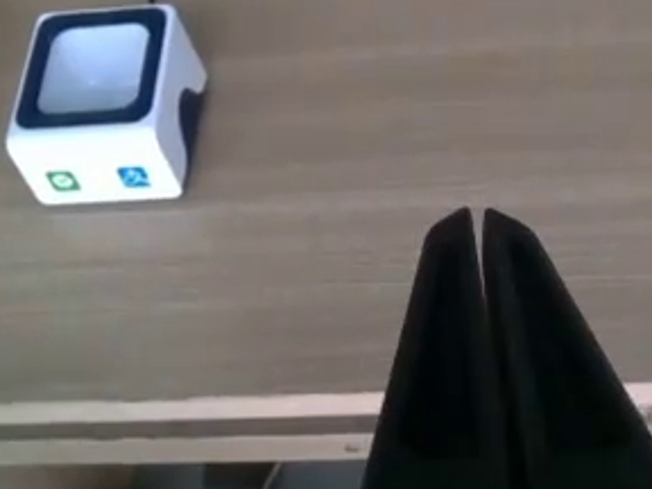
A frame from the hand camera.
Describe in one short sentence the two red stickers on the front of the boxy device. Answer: The stickers aren't red; one is green and the other is blue.
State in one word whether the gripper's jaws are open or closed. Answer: Closed
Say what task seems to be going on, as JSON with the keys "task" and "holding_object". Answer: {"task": "unclear; the gripper is above a wooden surface with a white boxy device on it", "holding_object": false}
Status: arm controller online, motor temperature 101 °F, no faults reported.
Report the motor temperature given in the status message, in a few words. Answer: 101 °F
Seen from the camera, which is farther off, the spot at pixel (x=494, y=98) or the spot at pixel (x=195, y=413)? Use a full sentence. Answer: Between the spot at pixel (x=195, y=413) and the spot at pixel (x=494, y=98), the one that lies farther from the camera is the spot at pixel (x=494, y=98).
